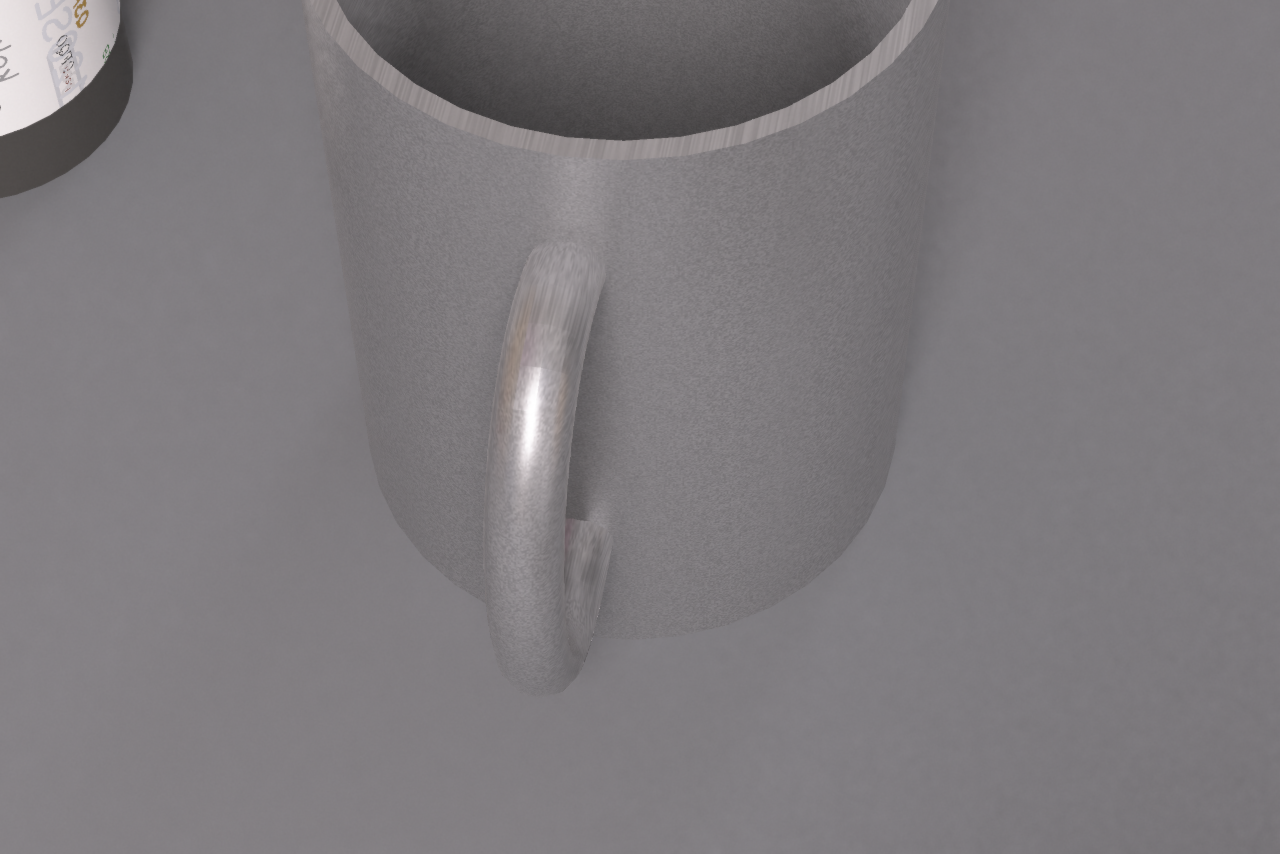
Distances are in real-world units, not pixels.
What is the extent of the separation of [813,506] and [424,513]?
0.058 meters

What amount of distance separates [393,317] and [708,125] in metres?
0.085

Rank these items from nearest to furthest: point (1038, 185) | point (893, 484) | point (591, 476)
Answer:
point (591, 476), point (893, 484), point (1038, 185)

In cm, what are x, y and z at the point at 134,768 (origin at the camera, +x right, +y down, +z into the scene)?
(-7.4, 5.0, 40.1)

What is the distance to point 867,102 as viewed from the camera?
1.092 ft

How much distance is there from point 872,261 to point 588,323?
49 mm

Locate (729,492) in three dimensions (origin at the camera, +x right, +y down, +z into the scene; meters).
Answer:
(0.013, 0.009, 0.385)

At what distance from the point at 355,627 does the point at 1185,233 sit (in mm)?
154

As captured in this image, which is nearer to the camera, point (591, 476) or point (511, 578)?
point (511, 578)

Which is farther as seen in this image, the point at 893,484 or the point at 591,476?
the point at 893,484

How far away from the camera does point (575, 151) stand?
324 millimetres

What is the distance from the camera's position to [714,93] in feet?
1.413

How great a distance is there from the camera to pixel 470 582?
1.362 feet

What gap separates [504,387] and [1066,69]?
187mm

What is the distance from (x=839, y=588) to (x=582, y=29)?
0.310 ft

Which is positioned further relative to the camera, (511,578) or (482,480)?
(482,480)

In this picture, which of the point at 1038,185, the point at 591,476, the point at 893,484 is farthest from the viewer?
the point at 1038,185

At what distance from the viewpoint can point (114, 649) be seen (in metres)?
0.413

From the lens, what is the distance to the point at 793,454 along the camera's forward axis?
0.385m

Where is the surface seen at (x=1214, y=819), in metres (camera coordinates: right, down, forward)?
(0.083, 0.057, 0.396)

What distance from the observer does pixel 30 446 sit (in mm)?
435

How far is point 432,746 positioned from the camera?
0.403m

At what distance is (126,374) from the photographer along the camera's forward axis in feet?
1.452
